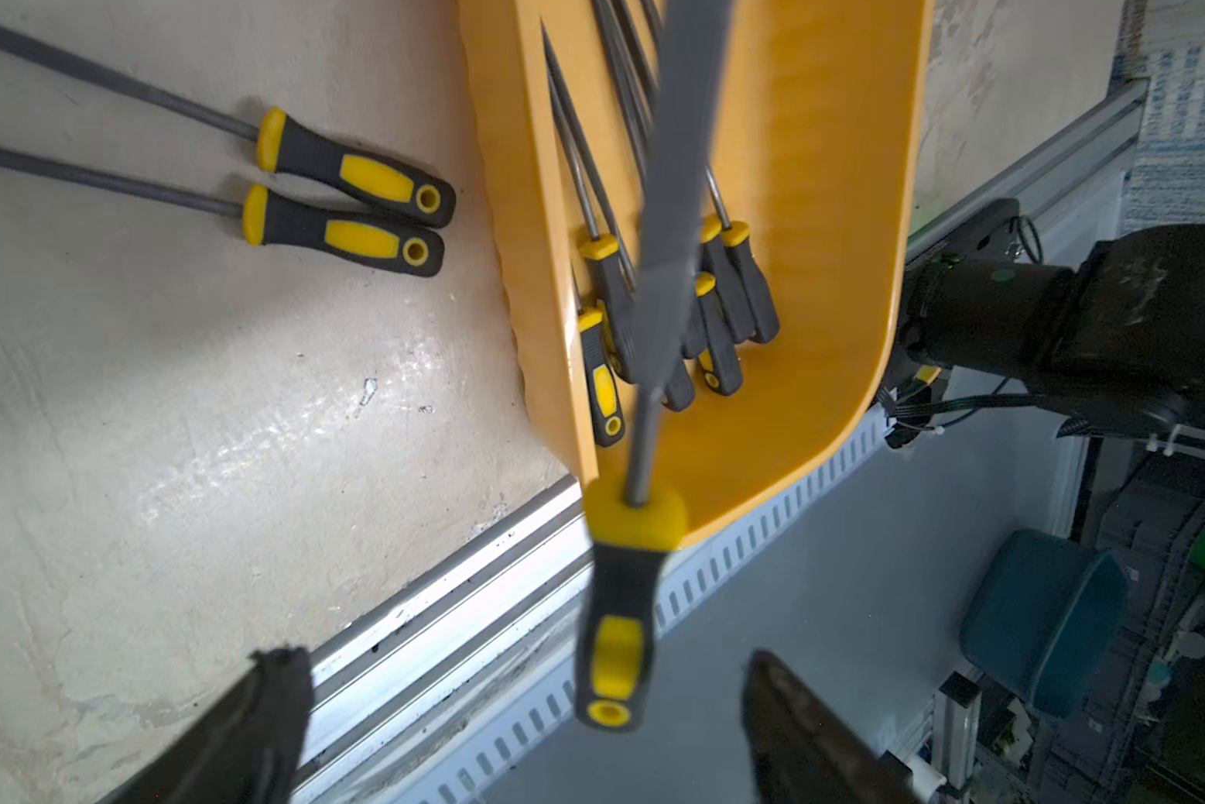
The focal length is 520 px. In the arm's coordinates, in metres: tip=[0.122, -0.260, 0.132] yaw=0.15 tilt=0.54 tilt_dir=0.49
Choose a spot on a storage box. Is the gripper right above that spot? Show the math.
Storage box: at (824, 70)
Where the gripper would land: (374, 441)
Offset right in the picture ≈ 0.185 m
Offset up in the picture ≈ 0.128 m
Picture right, in the arm's axes = (cos(yaw), sin(yaw)) = (cos(0.15), sin(0.15)) = (0.989, 0.149)
Picture up, in the arm's axes = (-sin(yaw), cos(yaw)) = (-0.149, 0.989)
Move = offset right * picture right + offset up * picture up = 0.185 * (0.989, 0.149) + 0.128 * (-0.149, 0.989) = (0.164, 0.154) m
New position = tip + move = (0.122, -0.260) + (0.164, 0.154) = (0.286, -0.106) m
Distance to move = sqrt(0.164^2 + 0.154^2) = 0.225 m
Lined up (within 0.02 m)? 0.225 >= 0.02, so no
